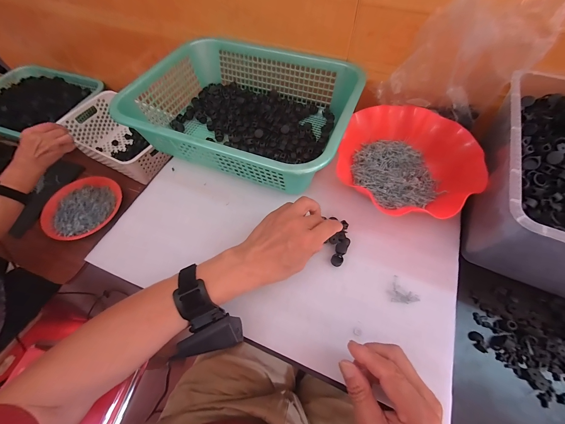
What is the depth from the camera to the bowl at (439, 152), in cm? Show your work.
Opposite edges: (335, 170), (488, 171)
Physical span across the line of sight ≈ 25.7 cm
Span in pixels = sqrt((488 - 335)^2 + (171 - 170)^2) = 153 px
Focal length ≈ 250 px
Distance = focal length * physical span / span in pixels = 250 * 25.7 / 153 = 42.0 cm
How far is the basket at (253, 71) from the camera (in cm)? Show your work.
Opposite edges: (122, 89), (333, 158)
Physical span across the line of sight ≈ 42.1 cm
Span in pixels = sqrt((333 - 122)^2 + (158 - 89)^2) = 222 px
Distance = focal length * physical span / span in pixels = 250 * 42.1 / 222 = 47.4 cm
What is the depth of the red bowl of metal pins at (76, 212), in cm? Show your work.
Opposite edges: (41, 228), (120, 188)
Physical span across the line of sight ≈ 24.1 cm
Span in pixels = sqrt((120 - 41)^2 + (228 - 188)^2) = 89 px
Distance = focal length * physical span / span in pixels = 250 * 24.1 / 89 = 67.7 cm
